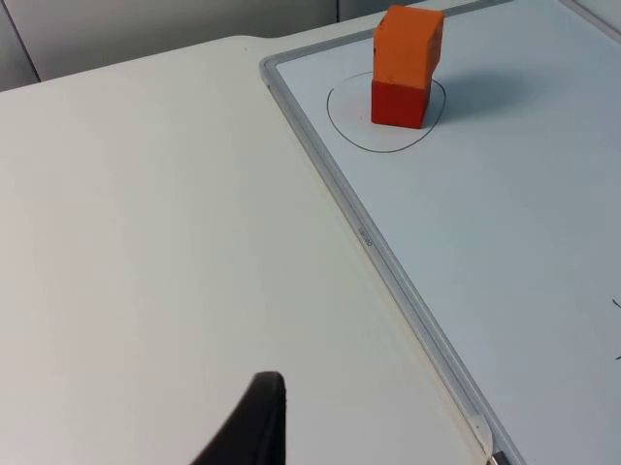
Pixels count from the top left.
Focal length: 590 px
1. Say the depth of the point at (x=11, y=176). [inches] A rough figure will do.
It's about 23in away.
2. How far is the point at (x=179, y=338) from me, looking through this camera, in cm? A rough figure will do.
I'd say 45cm.
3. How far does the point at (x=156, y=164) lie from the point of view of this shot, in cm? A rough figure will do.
It's 59cm away.
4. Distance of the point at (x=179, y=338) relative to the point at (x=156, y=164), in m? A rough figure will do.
That's roughly 0.21m.
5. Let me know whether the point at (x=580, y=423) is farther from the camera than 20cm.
Yes.
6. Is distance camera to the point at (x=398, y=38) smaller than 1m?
Yes.
